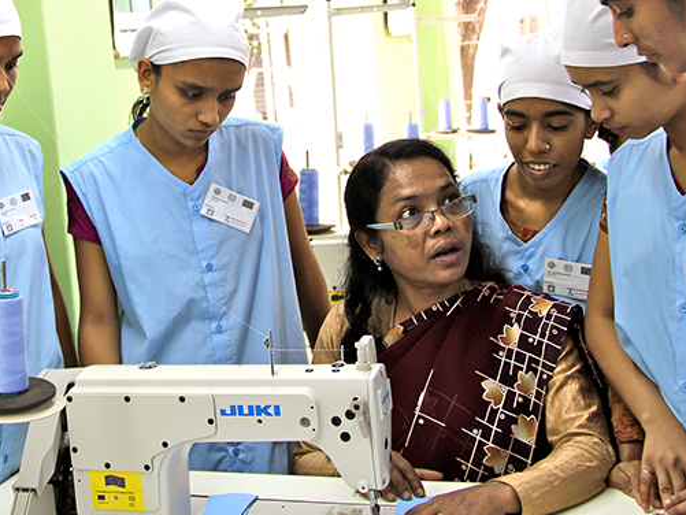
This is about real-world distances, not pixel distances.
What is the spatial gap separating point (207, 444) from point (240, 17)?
0.94m

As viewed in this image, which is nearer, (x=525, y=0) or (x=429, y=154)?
(x=429, y=154)

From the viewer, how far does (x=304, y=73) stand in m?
5.40

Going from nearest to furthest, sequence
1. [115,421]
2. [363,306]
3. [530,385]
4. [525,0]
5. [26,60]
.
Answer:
[115,421], [530,385], [363,306], [26,60], [525,0]

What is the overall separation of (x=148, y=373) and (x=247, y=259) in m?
0.54

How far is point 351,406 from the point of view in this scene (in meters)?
1.24

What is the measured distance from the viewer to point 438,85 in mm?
6392

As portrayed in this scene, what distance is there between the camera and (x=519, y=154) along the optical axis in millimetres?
1880

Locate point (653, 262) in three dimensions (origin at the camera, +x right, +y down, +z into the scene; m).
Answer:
(0.59, 0.01, 1.49)

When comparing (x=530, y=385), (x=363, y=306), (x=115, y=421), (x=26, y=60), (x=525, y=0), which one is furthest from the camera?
(x=525, y=0)

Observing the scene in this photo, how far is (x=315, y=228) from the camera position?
3.38m

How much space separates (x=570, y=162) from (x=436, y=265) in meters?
0.42

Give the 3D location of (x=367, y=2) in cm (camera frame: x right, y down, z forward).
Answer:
(19, -193, 593)

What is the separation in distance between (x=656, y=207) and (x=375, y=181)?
624 mm

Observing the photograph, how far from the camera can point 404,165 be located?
1.81 m

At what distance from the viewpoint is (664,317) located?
4.84ft

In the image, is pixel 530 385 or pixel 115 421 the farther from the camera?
pixel 530 385

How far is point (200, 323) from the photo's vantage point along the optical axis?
1747 mm

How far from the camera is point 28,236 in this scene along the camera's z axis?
1764 mm

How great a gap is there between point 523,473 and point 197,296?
78 cm

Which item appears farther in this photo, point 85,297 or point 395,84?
point 395,84

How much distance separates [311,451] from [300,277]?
0.49m

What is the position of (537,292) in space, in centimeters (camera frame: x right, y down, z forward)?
(46, 8, 186)
